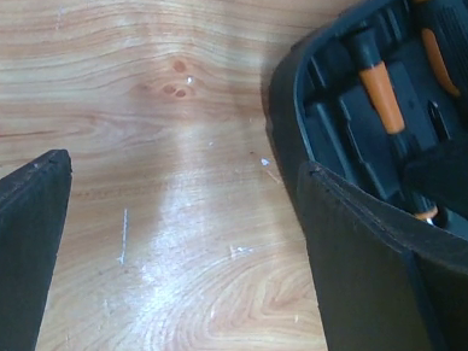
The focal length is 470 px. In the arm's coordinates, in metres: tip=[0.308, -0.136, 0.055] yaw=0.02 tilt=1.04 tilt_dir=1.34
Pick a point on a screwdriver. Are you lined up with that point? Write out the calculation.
Screwdriver: pixel (460, 44)
Spot straight below the gripper: (140, 166)
Offset right in the image ≈ 0.149 m
Offset up in the image ≈ 0.061 m
Image right, in the arm's axes = (cos(yaw), sin(yaw)) = (cos(0.02), sin(0.02)) = (1.000, 0.020)
Image up, in the arm's axes = (-sin(yaw), cos(yaw)) = (-0.020, 1.000)
Move = offset right · image right + offset up · image up = 0.149 · (1.000, 0.020) + 0.061 · (-0.020, 1.000) = (0.148, 0.064) m
New position = tip + move = (0.308, -0.136) + (0.148, 0.064) = (0.456, -0.072) m
Distance to move = √(0.148² + 0.064²) = 0.161 m
Lined up (within 0.02 m)? 0.161 ≥ 0.02, so no
